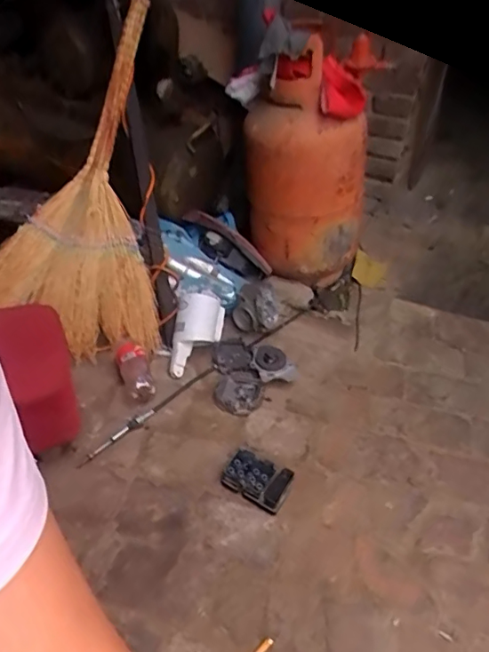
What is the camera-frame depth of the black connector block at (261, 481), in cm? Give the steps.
Edge pixels: (227, 463), (286, 495)
Physical size across the line of sight ≈ 12.8 cm
Size in the image = √((286 - 227)² + (495 - 463)²) = 67 px
Focal length ≈ 520 px
Depth = focal length · physical size / size in the image = 520 · 12.8 / 67 = 99.3 cm
